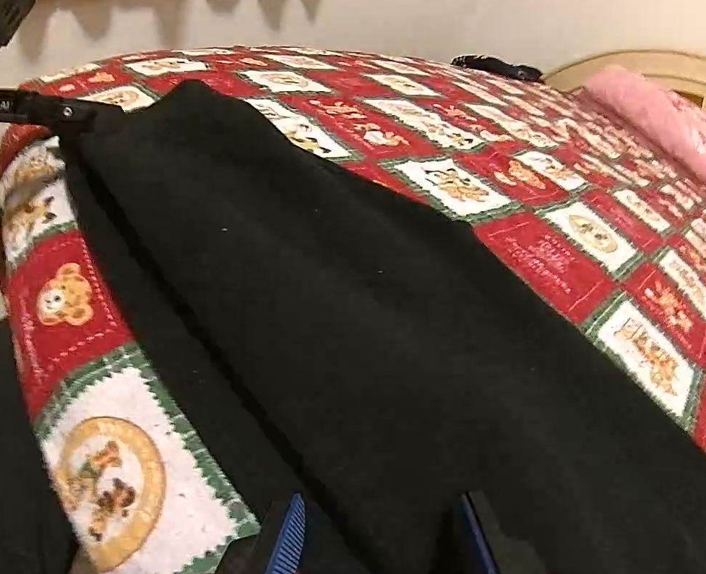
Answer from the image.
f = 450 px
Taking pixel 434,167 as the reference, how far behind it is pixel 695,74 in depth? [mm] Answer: approx. 862 mm
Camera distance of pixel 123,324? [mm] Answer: approx. 159 mm
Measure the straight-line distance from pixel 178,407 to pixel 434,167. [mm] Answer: approx. 283 mm
